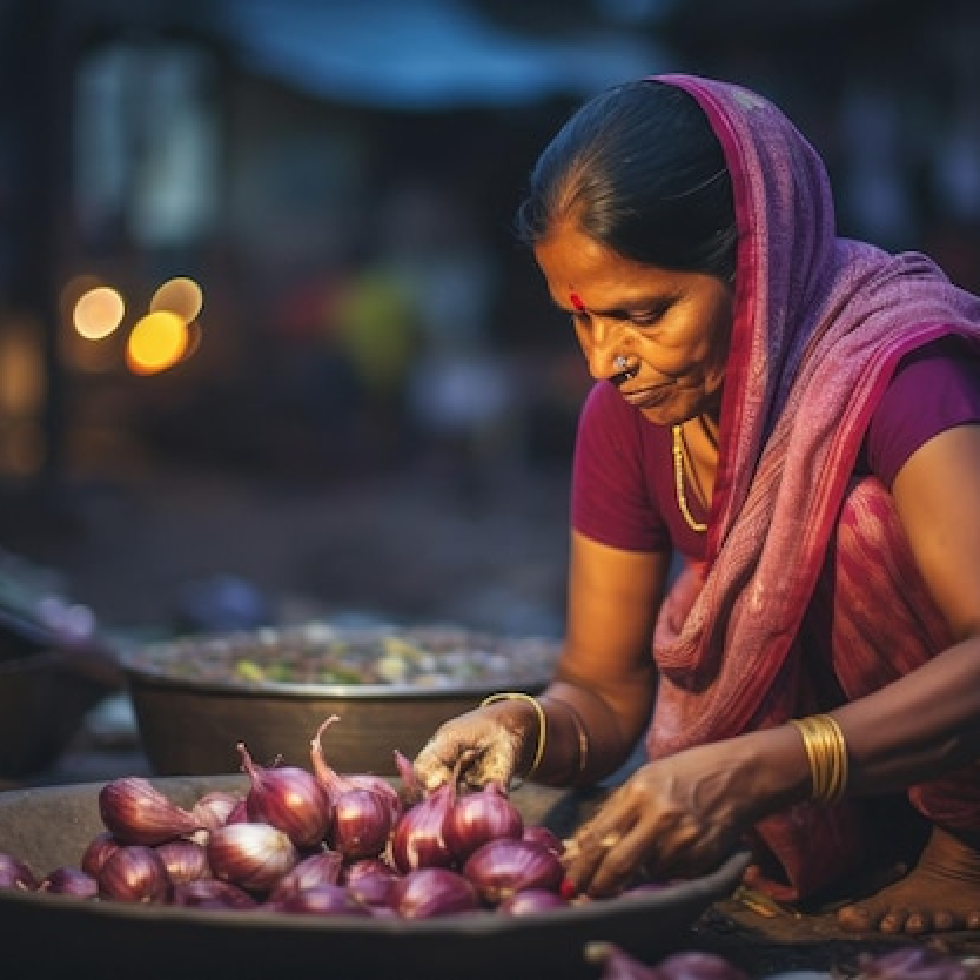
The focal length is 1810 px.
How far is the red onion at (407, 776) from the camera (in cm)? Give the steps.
Edges: (398, 749), (409, 805)
Actual span ≈ 8.7 cm
Span in the image = √((409 - 398)² + (805 - 749)²) = 57 px
Depth = focal length × actual span / span in the image = 1810 × 8.7 / 57 = 276.3 cm
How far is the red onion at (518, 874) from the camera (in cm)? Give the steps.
Edges: (463, 874), (559, 859)
Actual span ≈ 13.1 cm
Span in the image = √((559 - 463)² + (874 - 859)²) = 97 px
Depth = focal length × actual span / span in the image = 1810 × 13.1 / 97 = 244.4 cm
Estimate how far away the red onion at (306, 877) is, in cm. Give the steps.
Edges: (274, 889), (343, 866)
Actual span ≈ 10.1 cm
Span in the image = √((343 - 274)² + (889 - 866)²) = 73 px
Depth = focal length × actual span / span in the image = 1810 × 10.1 / 73 = 250.4 cm
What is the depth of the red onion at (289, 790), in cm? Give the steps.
Edges: (239, 744), (317, 847)
Actual span ≈ 18.7 cm
Span in the image = √((317 - 239)² + (847 - 744)²) = 129 px
Depth = focal length × actual span / span in the image = 1810 × 18.7 / 129 = 262.4 cm
